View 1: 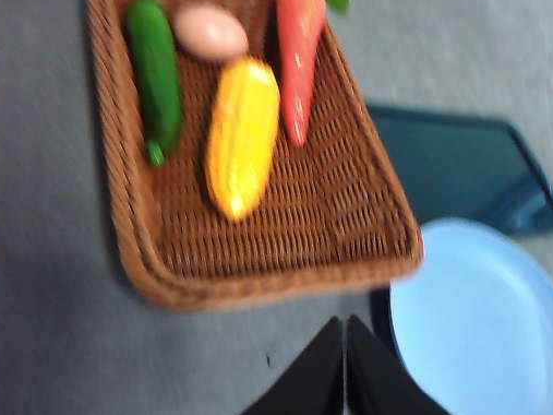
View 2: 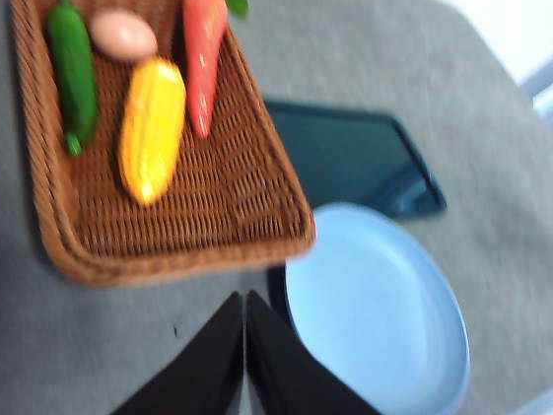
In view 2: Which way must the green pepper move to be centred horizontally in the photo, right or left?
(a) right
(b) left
a
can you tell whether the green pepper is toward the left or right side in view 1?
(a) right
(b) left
b
